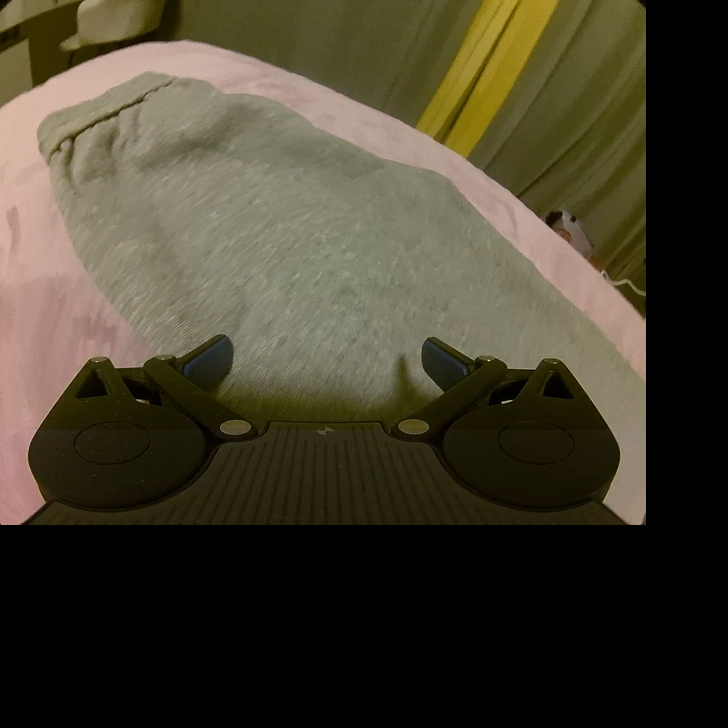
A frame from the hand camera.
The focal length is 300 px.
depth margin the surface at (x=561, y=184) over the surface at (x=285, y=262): 25.9 in
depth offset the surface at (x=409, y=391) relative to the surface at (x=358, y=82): -29.5 in
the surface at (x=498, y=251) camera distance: 10.3 in
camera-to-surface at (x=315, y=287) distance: 7.4 in
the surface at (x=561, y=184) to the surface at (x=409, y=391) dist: 45.5 in
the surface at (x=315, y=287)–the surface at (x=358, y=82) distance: 39.8 in
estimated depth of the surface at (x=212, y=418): 2.6 in
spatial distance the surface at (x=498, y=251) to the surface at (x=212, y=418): 11.1 in
